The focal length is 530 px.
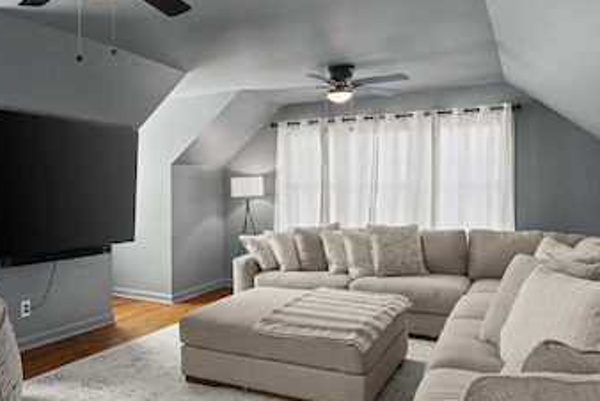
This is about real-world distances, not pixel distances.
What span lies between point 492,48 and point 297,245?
8.22ft

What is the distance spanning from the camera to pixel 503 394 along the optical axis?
3.67 ft

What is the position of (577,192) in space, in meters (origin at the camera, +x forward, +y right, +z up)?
(5.99, 2.75, 0.08)

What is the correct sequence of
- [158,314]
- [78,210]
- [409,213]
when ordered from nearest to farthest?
1. [78,210]
2. [158,314]
3. [409,213]

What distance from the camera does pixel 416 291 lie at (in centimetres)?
481

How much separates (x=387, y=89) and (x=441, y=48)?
1003 mm

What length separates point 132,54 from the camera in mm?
4155

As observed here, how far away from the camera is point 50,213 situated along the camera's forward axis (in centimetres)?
400

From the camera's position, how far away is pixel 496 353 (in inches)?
108

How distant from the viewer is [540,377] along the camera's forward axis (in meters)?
1.15

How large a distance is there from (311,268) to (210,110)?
2.06m

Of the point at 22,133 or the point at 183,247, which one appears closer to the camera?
the point at 22,133

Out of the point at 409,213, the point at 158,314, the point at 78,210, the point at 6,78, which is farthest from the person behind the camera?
the point at 409,213

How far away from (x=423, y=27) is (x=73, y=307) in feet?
12.0

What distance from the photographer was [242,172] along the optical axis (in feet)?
23.3

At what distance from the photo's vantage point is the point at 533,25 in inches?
129

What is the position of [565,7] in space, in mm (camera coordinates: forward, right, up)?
(2675, 1173, 878)

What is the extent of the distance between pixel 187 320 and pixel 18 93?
83.6 inches

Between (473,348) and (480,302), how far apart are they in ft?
3.84

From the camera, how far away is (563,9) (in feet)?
8.88

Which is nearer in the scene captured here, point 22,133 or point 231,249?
point 22,133

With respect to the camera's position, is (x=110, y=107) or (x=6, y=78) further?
(x=110, y=107)

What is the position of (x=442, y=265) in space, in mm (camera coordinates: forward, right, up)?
(5493, 1339, -635)
